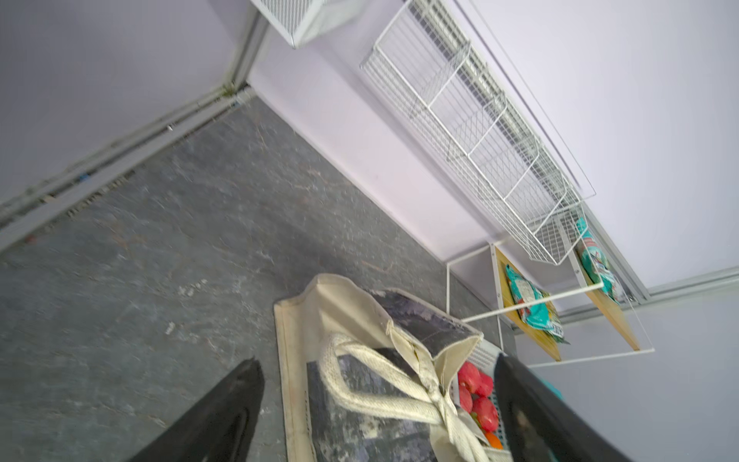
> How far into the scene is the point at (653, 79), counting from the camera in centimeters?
45.7 centimeters
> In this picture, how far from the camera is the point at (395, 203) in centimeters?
76.7 centimeters
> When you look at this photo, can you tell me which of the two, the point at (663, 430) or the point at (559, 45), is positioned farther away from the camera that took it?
The point at (663, 430)
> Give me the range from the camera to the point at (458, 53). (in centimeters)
49.0 centimeters
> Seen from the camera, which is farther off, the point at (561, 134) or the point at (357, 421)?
The point at (561, 134)
